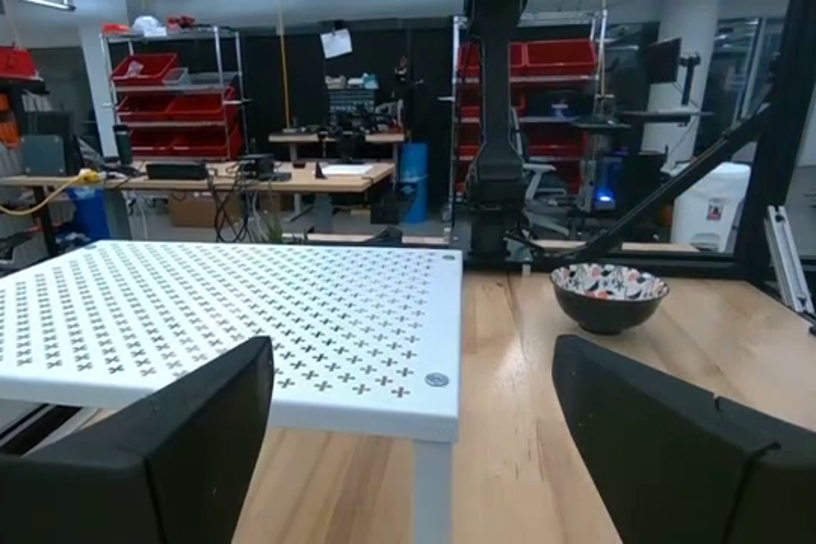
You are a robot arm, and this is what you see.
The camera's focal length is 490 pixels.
Align with the white perforated box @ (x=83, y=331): left or right?
Left
Left or right of the claw is the floral mini bowl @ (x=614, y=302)?
Right
Forward distance along the approach axis, fingertips to the white perforated box?
133 millimetres
Forward gap along the approach axis between gripper tips and the floral mini bowl?
358 millimetres
